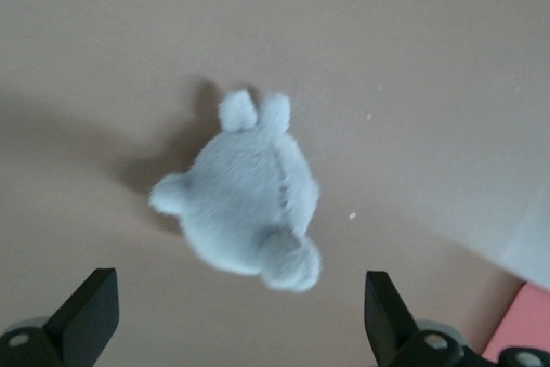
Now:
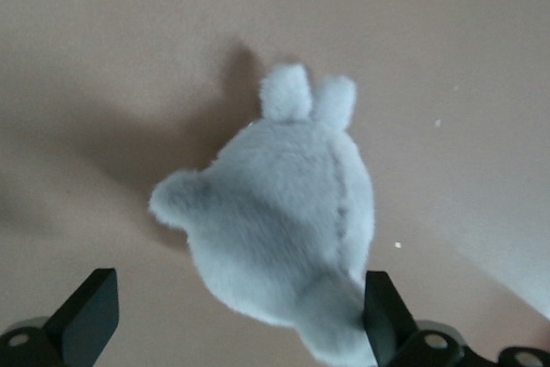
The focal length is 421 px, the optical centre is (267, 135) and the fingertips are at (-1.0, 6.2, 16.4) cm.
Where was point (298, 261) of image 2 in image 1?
[254, 225]
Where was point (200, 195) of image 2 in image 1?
[184, 189]
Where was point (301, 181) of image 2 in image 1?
[252, 171]
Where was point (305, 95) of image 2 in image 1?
[250, 111]
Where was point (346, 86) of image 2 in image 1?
[282, 100]
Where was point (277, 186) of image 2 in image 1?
[235, 177]
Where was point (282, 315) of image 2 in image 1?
[247, 262]
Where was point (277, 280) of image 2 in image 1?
[241, 240]
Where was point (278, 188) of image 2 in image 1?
[236, 178]
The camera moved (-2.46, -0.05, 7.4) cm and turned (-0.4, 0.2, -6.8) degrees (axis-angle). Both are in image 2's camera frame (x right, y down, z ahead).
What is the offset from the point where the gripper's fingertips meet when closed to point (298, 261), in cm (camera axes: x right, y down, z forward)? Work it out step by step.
In image 1: (254, 225)
Lens distortion: small
Without the rotation = (254, 225) rotated by (0.4, -0.2, 6.8) degrees = (242, 220)
Disparity in x = 242 - 298 = -56 px
Pixels from centre = 242 - 267 = -25 px
Depth = (focal length * move right - pixels from centre * move ahead) / disparity = (421 * (-2.46) - (-25) * 7.4) / (-56) = (-1035.66 - (-185)) / (-56) = -850.66 / (-56) = 15.2 cm
Right of the camera = (x - centre x) * depth / focal length = (298 - 267) * 15.2 / 421 = 1.1 cm
Down from the camera = (y - centre y) * depth / focal length = (261 - 135) * 15.2 / 421 = 4.5 cm
Offset = (right, down, depth) - fingertips = (1.1, 4.5, 15.2) - (-1.0, 6.2, 16.4) = (2.1, -1.7, -1.2) cm
Between the fingers? maybe
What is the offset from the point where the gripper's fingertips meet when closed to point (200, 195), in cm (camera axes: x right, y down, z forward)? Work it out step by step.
In image 1: (184, 189)
Lens distortion: small
Without the rotation = (184, 189) rotated by (0.4, -0.2, 6.8) degrees = (177, 176)
Disparity in x = 177 - 200 = -23 px
Pixels from centre = 177 - 267 = -90 px
Depth = (focal length * move right - pixels from centre * move ahead) / disparity = (421 * (-2.46) - (-90) * 7.4) / (-23) = (-1035.66 - (-666)) / (-23) = -369.66 / (-23) = 16.1 cm
Right of the camera = (x - centre x) * depth / focal length = (200 - 267) * 16.1 / 421 = -2.6 cm
Down from the camera = (y - centre y) * depth / focal length = (195 - 135) * 16.1 / 421 = 2.3 cm
Offset = (right, down, depth) - fingertips = (-2.6, 2.3, 16.1) - (-1.0, 6.2, 16.4) = (-1.6, -3.9, -0.3) cm
Between the fingers? no
